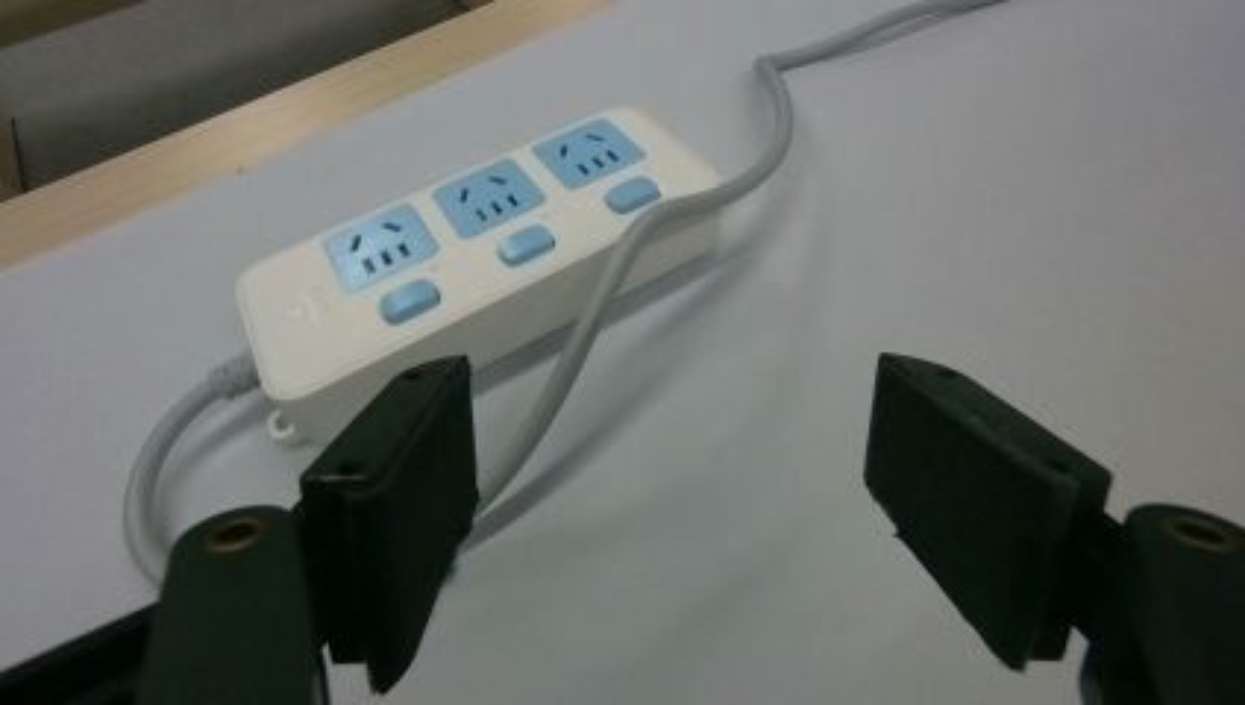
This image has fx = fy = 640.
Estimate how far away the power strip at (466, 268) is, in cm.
21.2
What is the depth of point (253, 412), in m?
0.222
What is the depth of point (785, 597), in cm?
17.8
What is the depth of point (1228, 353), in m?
0.217
